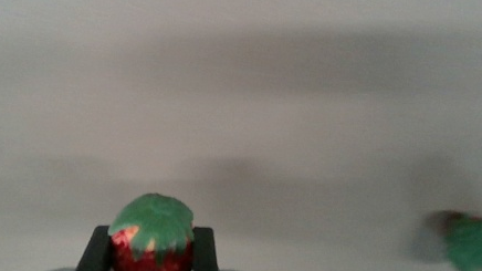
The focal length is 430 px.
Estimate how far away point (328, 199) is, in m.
0.220
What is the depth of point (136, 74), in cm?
20.7
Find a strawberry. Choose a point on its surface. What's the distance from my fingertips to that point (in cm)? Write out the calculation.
Where the fingertips would meet: pixel (155, 252), depth: about 16.4 cm
Strawberry: pixel (150, 233), depth: about 13.7 cm
Ahead = object depth - fingertip depth = 13.7 - 16.4 = -2.7 cm
Right of the fingertips: about 0.0 cm
Down from the fingertips: about -1.6 cm
Distance = sqrt(ahead^2 + right^2 + down^2) = sqrt((-2.7)^2 + 0.0^2 + (-1.6)^2) = 3.1 cm
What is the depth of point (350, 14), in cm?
19.3
